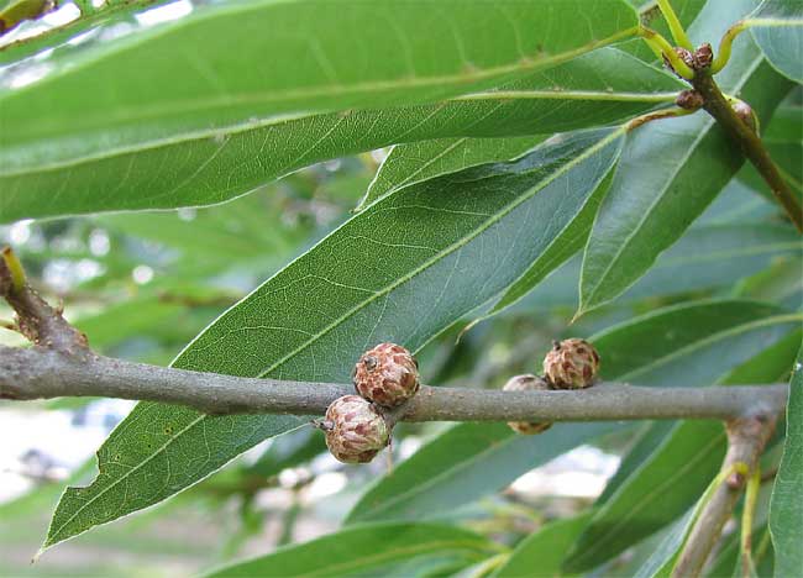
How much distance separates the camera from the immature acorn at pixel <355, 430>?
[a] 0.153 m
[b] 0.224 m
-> a
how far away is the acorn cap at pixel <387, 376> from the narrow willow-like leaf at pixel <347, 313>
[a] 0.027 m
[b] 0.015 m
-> b
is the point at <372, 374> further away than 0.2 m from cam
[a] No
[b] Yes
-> a
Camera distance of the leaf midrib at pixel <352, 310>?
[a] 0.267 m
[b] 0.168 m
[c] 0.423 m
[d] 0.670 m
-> b
